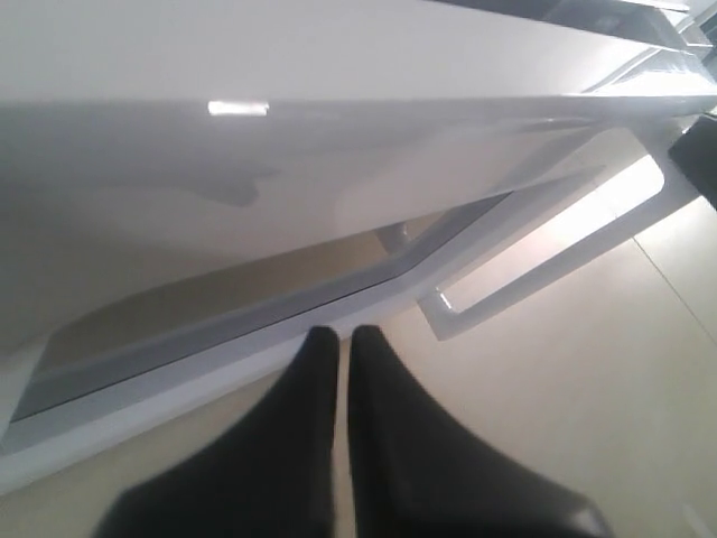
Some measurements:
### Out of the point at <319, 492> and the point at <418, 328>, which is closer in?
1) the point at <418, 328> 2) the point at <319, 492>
2

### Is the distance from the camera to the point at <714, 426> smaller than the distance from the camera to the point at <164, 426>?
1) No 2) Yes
1

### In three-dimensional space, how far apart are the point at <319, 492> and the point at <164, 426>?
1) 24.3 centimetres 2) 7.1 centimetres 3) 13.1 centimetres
1

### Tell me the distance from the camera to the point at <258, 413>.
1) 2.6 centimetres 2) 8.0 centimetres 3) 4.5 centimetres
2

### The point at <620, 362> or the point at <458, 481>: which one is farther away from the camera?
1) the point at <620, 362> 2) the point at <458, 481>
1

